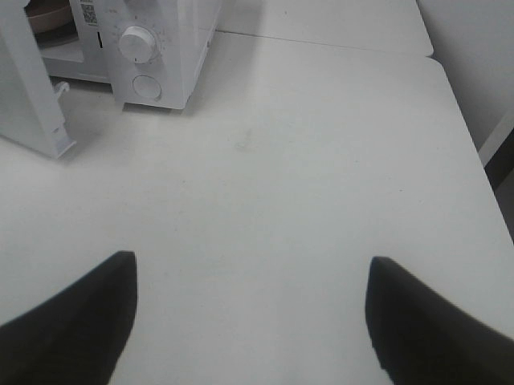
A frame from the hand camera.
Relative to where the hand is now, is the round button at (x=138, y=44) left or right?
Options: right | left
left
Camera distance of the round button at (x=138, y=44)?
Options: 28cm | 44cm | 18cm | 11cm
44cm
